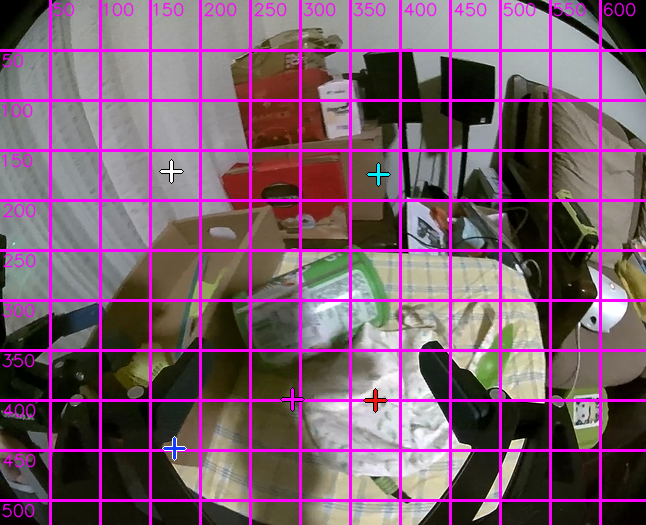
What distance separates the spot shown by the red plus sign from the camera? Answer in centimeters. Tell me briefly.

Somewhere near 20.7 cm.

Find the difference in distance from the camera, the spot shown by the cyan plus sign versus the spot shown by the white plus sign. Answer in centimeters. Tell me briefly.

Looks like 20.1 cm.

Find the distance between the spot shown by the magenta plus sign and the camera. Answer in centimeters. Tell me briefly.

Estimated at 25.0 cm.

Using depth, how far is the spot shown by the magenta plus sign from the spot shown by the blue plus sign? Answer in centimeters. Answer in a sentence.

I'd say 14.4 cm.

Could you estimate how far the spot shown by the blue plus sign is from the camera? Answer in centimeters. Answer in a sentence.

I'd say 15.8 cm.

